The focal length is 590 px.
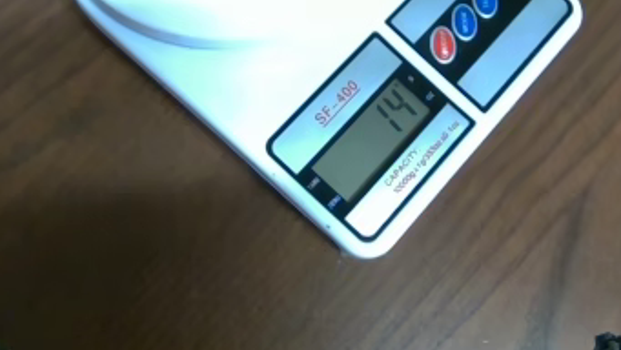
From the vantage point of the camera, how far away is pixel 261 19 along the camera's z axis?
0.769 feet

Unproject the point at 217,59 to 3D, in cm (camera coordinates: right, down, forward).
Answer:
(-3.7, -4.6, 23.4)

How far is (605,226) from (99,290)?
0.206m

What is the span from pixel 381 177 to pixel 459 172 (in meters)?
0.040

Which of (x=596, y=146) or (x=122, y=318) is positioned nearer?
(x=122, y=318)

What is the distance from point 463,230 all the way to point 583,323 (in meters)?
0.059

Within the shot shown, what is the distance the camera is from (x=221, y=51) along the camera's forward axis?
23.5 centimetres

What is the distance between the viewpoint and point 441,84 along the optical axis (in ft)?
0.787

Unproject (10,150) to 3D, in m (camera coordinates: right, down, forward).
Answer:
(-0.124, -0.010, 0.243)

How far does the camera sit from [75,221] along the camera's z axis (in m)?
0.236

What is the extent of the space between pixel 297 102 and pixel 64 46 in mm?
109

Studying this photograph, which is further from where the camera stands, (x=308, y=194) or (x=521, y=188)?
(x=521, y=188)

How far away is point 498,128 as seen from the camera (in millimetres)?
254

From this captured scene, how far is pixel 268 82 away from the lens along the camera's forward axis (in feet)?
0.761

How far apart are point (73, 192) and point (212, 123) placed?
6.5cm

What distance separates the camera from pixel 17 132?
0.804 ft

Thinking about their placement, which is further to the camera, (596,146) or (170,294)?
(596,146)

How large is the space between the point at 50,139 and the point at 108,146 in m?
0.025

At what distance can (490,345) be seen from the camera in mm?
229

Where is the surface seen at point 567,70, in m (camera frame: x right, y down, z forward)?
(0.115, -0.047, 0.263)

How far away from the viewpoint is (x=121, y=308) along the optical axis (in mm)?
228
